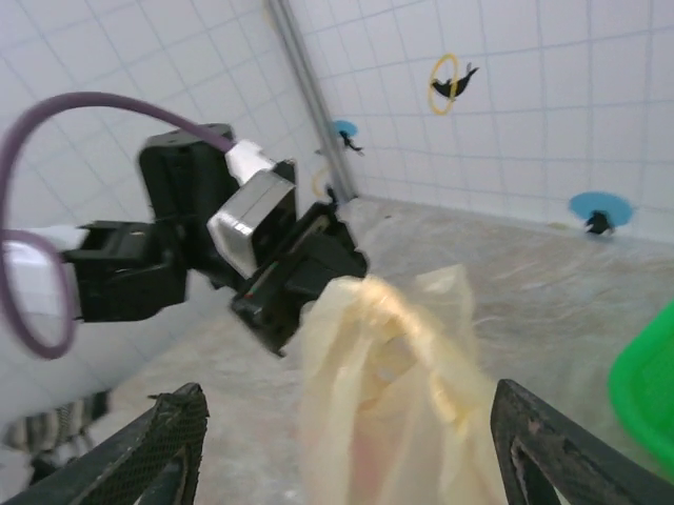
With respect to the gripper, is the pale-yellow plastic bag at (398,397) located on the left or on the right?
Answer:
Right
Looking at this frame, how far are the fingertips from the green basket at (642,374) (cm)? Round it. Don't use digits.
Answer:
Thirty-eight centimetres
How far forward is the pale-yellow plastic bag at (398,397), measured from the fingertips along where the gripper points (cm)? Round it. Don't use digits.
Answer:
Twelve centimetres
